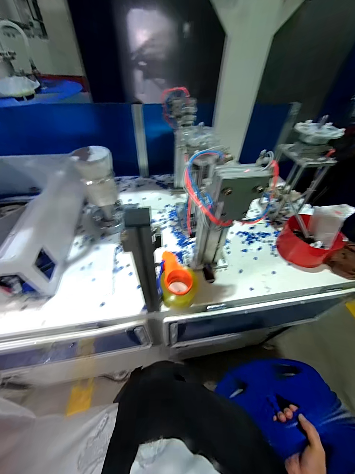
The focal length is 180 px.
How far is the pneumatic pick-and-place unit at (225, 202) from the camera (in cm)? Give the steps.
Edges: (212, 148), (212, 268)
Actual size ~ 32.5 cm
Size in pixels = 268 - 148 = 120 px
Distance from the camera = focal length * actual size / size in pixels = 180 * 32.5 / 120 = 48.8 cm
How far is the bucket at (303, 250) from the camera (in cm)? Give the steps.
Edges: (289, 217), (342, 247)
Actual size ~ 22.7 cm
Size in pixels = sqrt((342 - 289)**2 + (247 - 217)**2) = 61 px
Distance from the camera = focal length * actual size / size in pixels = 180 * 22.7 / 61 = 67.0 cm
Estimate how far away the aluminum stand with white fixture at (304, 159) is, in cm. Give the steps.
Edges: (339, 128), (272, 219)
Actual size ~ 46.1 cm
Size in pixels = sqrt((339 - 272)**2 + (219 - 128)**2) = 113 px
Distance from the camera = focal length * actual size / size in pixels = 180 * 46.1 / 113 = 73.4 cm
